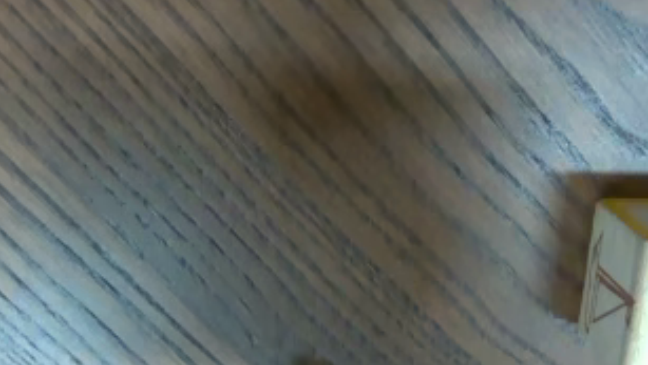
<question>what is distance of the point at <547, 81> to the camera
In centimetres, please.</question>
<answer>Approximately 14.8 cm.</answer>
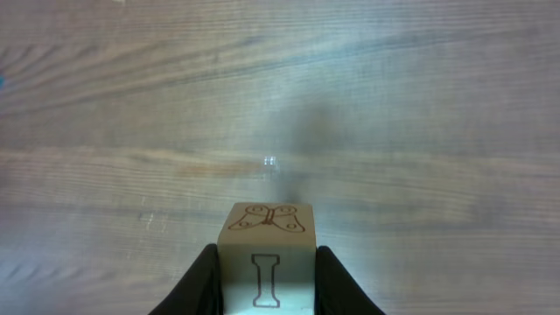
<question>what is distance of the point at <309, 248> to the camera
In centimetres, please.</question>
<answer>Approximately 8.2 cm.</answer>
